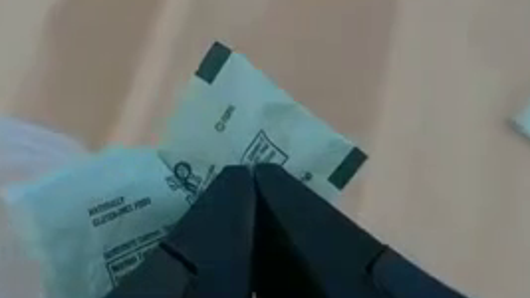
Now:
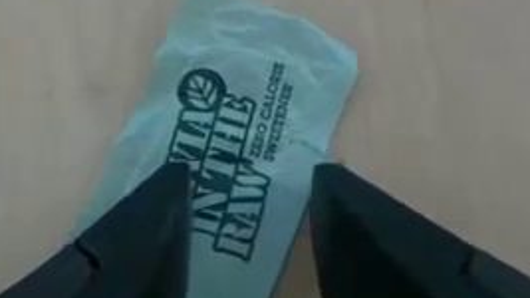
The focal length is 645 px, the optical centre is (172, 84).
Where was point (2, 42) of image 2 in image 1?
[435, 53]
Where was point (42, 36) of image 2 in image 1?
[455, 54]
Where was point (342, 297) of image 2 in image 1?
on the gripper
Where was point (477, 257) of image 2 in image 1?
on the gripper
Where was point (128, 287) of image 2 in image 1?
on the gripper
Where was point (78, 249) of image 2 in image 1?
on the gripper
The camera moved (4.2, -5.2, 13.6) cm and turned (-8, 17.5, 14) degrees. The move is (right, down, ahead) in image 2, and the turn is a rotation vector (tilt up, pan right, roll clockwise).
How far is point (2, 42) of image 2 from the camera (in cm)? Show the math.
In image 1: (435, 53)
Lens distortion: small
Without the rotation = (435, 53) rotated by (8, -17.5, -14) degrees = (205, -70)
Disparity in x = 205 - 2 = 203 px
Pixels from centre = 205 - 172 = 33 px
Depth = (focal length * move right - pixels from centre * move ahead) / disparity = (645 * 4.2 - 33 * 13.6) / 203 = (2709 - 448.8) / 203 = 2260.2 / 203 = 11.1 cm
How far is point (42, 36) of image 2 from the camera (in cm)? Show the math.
In image 1: (455, 54)
Lens distortion: small
Without the rotation = (455, 54) rotated by (8, -17.5, -14) degrees = (222, -72)
Disparity in x = 222 - 42 = 180 px
Pixels from centre = 222 - 172 = 50 px
Depth = (focal length * move right - pixels from centre * move ahead) / disparity = (645 * 4.2 - 50 * 13.6) / 180 = (2709 - 680) / 180 = 2029 / 180 = 11.3 cm
